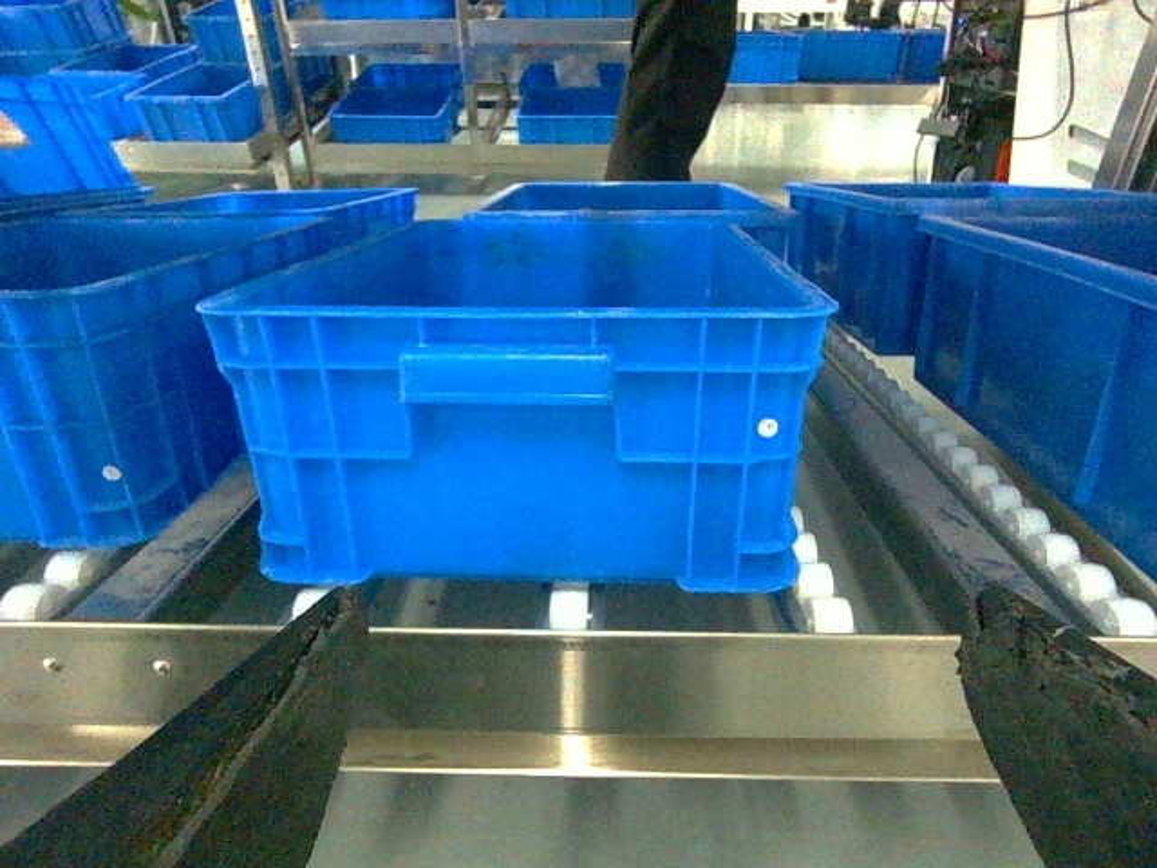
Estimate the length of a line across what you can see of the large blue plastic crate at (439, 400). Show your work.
Real span ≈ 29.6 cm
Edges: (237, 397), (803, 407)
Span in the image = √((803 − 237)² + (407 − 397)²) = 566 px
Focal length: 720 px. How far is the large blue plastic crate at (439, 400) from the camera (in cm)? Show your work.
Depth = focal length × real span ÷ span in the image = 720 × 29.6 ÷ 566 = 37.7 cm
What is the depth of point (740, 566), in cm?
40.1
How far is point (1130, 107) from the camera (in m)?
0.951
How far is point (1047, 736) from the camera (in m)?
0.081
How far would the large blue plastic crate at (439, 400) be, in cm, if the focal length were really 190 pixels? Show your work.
Depth = focal length × real span ÷ span in the image = 190 × 29.6 ÷ 566 = 9.9 cm
